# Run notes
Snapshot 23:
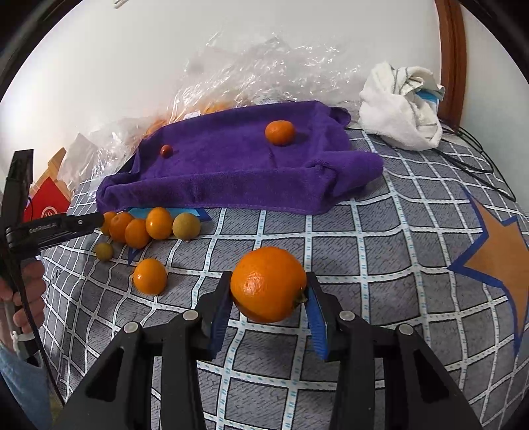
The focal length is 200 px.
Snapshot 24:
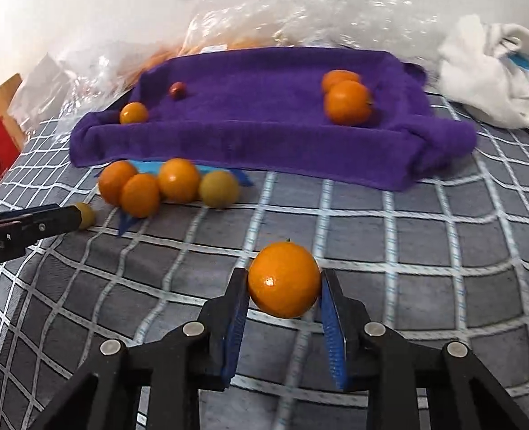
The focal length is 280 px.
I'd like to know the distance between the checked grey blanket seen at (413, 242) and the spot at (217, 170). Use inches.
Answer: 5.4
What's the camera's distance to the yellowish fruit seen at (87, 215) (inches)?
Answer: 7.8
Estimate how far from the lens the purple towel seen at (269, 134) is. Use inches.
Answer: 7.6
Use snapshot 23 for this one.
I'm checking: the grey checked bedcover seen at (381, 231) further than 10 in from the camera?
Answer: No
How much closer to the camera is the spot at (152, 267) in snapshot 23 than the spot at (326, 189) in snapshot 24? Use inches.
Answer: 1.6
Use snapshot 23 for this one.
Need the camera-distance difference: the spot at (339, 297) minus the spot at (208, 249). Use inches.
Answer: -1.9
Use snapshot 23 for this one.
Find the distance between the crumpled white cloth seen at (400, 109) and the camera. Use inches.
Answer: 7.3
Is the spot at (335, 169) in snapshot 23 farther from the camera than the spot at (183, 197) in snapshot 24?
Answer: No
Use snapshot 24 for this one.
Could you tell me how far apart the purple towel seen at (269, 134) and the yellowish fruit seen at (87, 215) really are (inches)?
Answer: 6.4
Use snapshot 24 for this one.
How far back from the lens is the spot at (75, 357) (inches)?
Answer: 5.0
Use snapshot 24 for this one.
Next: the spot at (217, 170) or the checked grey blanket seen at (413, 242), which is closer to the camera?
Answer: checked grey blanket seen at (413, 242)
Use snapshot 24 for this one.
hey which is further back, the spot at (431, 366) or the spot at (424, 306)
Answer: spot at (424, 306)
